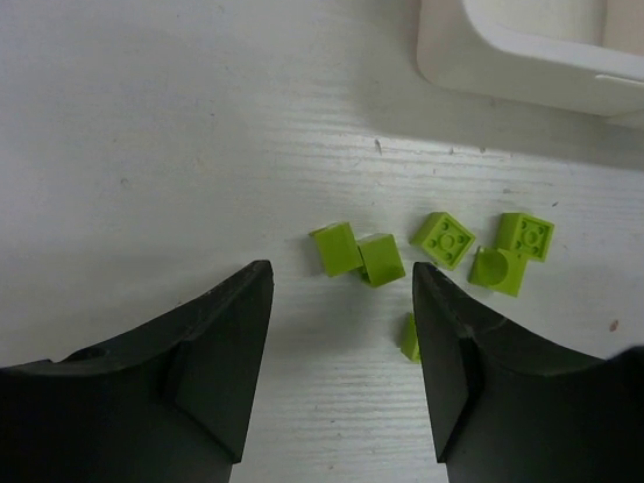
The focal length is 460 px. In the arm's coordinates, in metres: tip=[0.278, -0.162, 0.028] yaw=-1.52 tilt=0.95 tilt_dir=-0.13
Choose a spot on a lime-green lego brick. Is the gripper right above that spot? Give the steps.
Lime-green lego brick: pixel (445, 239)
Where the gripper would land: (345, 270)
Gap right in the image ≈ 0.040 m
Gap up in the image ≈ 0.010 m
Image right, in the arm's axes = (cos(yaw), sin(yaw)) = (cos(-1.52), sin(-1.52)) = (0.051, -0.999)
Image up, in the arm's axes = (-sin(yaw), cos(yaw)) = (0.999, 0.051)
Move = gap right * image right + gap up * image up = 0.040 * (0.051, -0.999) + 0.010 * (0.999, 0.051) = (0.012, -0.039) m
Goal = tip + move = (0.278, -0.162) + (0.012, -0.039) = (0.290, -0.201) m
Distance to move = sqrt(0.012^2 + (-0.039)^2) = 0.041 m
Lined up (within 0.02 m)? 0.041 >= 0.02, so no
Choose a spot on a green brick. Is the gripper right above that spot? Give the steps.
Green brick: pixel (524, 235)
Where the gripper would land: (345, 270)
Gap right in the image ≈ 0.071 m
Gap up in the image ≈ 0.011 m
Image right, in the arm's axes = (cos(yaw), sin(yaw)) = (cos(-1.52), sin(-1.52)) = (0.051, -0.999)
Image up, in the arm's axes = (-sin(yaw), cos(yaw)) = (0.999, 0.051)
Move = gap right * image right + gap up * image up = 0.071 * (0.051, -0.999) + 0.011 * (0.999, 0.051) = (0.015, -0.070) m
Goal = tip + move = (0.278, -0.162) + (0.015, -0.070) = (0.293, -0.232) m
Distance to move = sqrt(0.015^2 + (-0.070)^2) = 0.072 m
Lined up (within 0.02 m)? 0.072 >= 0.02, so no
